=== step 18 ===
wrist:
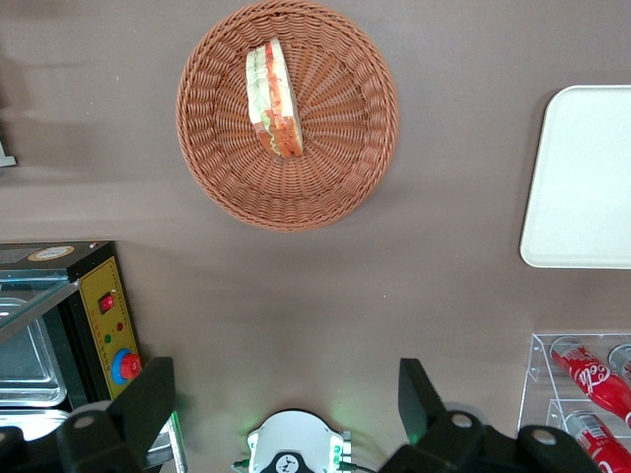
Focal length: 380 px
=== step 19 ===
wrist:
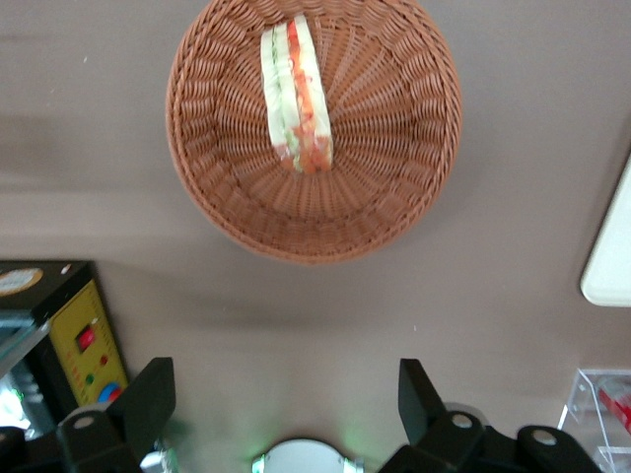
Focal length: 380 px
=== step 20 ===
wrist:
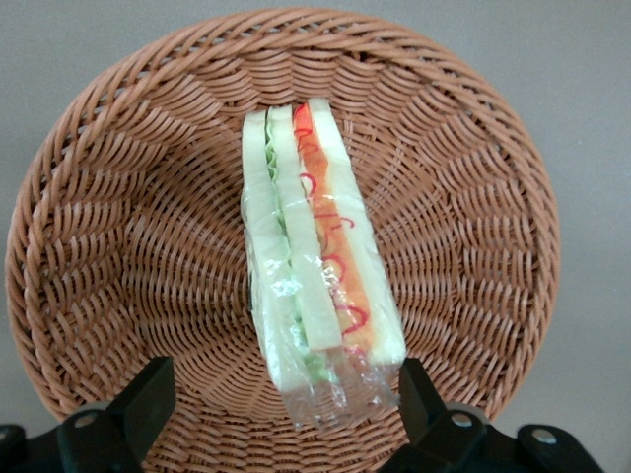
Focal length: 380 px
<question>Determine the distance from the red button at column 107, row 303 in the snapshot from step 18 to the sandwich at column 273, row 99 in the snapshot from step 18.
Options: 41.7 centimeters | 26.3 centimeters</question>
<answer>41.7 centimeters</answer>
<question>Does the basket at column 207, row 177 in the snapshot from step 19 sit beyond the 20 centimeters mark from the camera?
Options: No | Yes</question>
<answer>Yes</answer>
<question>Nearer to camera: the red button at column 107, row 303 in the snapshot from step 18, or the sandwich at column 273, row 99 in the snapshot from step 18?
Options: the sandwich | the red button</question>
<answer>the sandwich</answer>
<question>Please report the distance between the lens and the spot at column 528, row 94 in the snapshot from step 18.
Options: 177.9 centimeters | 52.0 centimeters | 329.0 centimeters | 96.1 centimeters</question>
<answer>52.0 centimeters</answer>
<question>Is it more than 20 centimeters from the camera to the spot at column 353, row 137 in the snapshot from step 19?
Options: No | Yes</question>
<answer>Yes</answer>
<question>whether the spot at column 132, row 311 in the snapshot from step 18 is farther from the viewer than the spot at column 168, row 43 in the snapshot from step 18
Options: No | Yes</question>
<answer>Yes</answer>
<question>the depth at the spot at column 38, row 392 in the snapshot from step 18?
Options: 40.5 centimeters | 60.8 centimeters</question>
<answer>60.8 centimeters</answer>
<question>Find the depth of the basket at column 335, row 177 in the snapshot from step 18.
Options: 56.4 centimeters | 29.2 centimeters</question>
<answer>56.4 centimeters</answer>
